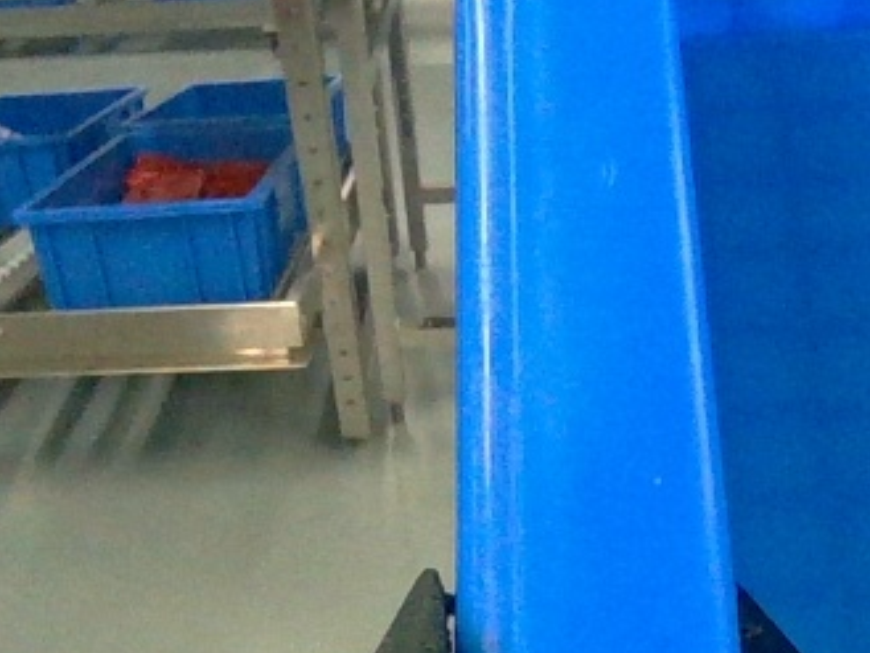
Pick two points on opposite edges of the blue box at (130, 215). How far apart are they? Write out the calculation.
Real span ≈ 41.3 cm
Edges: (17, 221), (299, 207)
Apparent span = √((299 - 17)² + (221 - 207)²) = 282 px
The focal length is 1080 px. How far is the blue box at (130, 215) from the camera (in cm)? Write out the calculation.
Distance from the camera = focal length · real span / apparent span = 1080 · 41.3 / 282 = 158.2 cm
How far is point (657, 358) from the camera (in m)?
0.08
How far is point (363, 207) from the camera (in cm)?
169.4
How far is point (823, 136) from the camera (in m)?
0.28
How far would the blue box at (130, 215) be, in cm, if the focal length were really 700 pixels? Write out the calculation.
Distance from the camera = focal length · real span / apparent span = 700 · 41.3 / 282 = 102.5 cm
